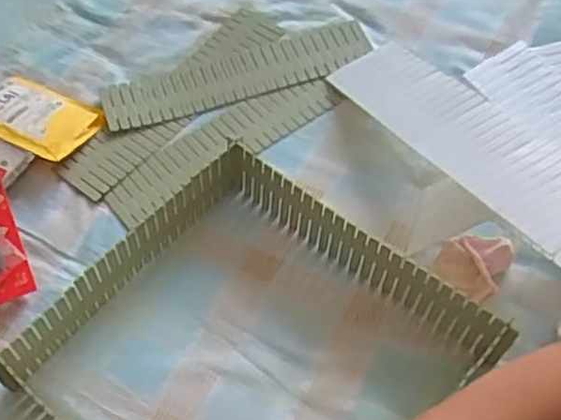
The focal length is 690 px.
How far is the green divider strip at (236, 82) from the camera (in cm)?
79.0
